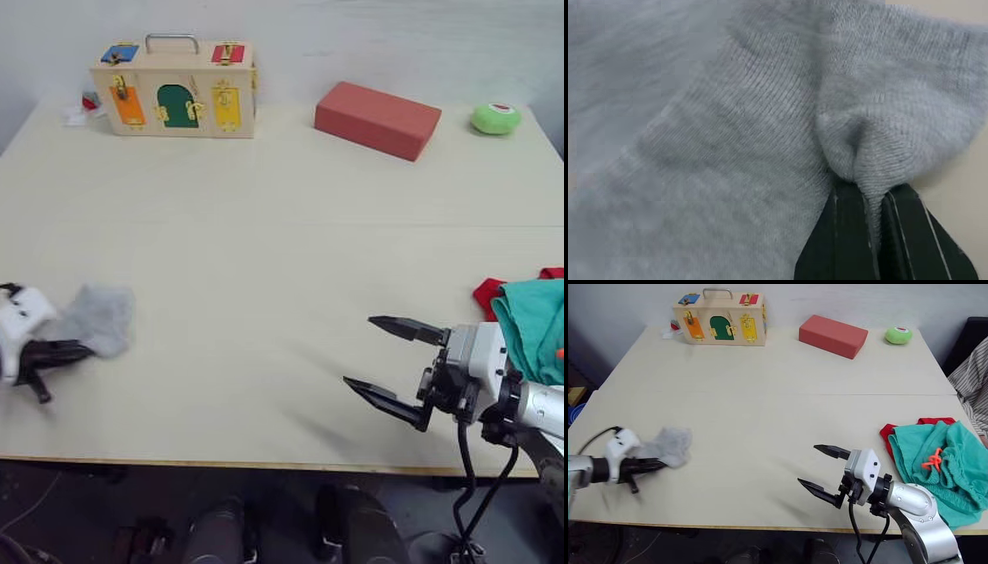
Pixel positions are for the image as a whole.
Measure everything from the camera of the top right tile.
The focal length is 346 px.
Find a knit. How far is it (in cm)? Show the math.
Location: (724, 177)
Endpoints: (571, 159), (947, 159)
Size in the image = 947 − 571 = 376 px
Physical size ≈ 10.2 cm
Depth = focal length × physical size / size in the image = 346 × 10.2 / 376 = 9.4 cm
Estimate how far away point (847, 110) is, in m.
0.084
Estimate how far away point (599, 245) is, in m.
0.084
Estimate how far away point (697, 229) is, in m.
0.085
